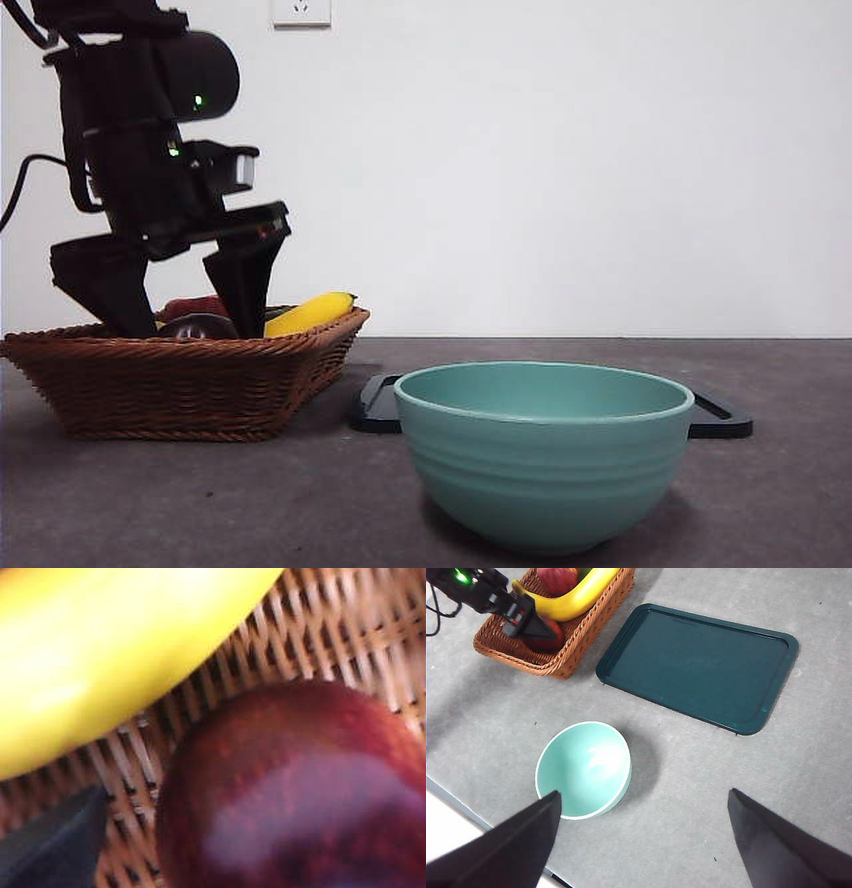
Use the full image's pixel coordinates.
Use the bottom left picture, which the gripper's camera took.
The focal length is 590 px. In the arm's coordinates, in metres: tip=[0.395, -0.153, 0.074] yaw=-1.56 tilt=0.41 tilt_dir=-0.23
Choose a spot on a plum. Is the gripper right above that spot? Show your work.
Plum: pixel (310, 826)
Where the gripper would land: (304, 799)
Error right in the picture: about -0.001 m
Error up in the picture: about -0.001 m
Picture right, in the arm's axes = (cos(yaw), sin(yaw)) = (cos(-1.56), sin(-1.56)) = (0.011, -1.000)
Picture up, in the arm's axes = (-sin(yaw), cos(yaw)) = (1.000, 0.011)
Move = error right * picture right + error up * picture up = -0.001 * (0.011, -1.000) + (-0.001) * (1.000, 0.011) = (-0.001, 0.001) m
Goal = tip + move = (0.395, -0.153) + (-0.001, 0.001) = (0.394, -0.152) m
Length of the move = sqrt((-0.001)^2 + 0.001^2) = 0.001 m
Lined up (within 0.02 m)? 0.001 < 0.02, so yes
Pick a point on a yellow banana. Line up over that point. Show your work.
Yellow banana: pixel (122, 590)
Where the gripper would land: (304, 799)
Error right in the picture: about -0.036 m
Error up in the picture: about 0.042 m
Picture right, in the arm's axes = (cos(yaw), sin(yaw)) = (cos(-1.56), sin(-1.56)) = (0.011, -1.000)
Picture up, in the arm's axes = (-sin(yaw), cos(yaw)) = (1.000, 0.011)
Move = error right * picture right + error up * picture up = -0.036 * (0.011, -1.000) + 0.042 * (1.000, 0.011) = (0.042, 0.036) m
Goal = tip + move = (0.395, -0.153) + (0.042, 0.036) = (0.437, -0.117) m
Length of the move = sqrt(0.042^2 + 0.036^2) = 0.055 m
Lined up before the move (within 0.02 m)? 0.055 >= 0.02, so no
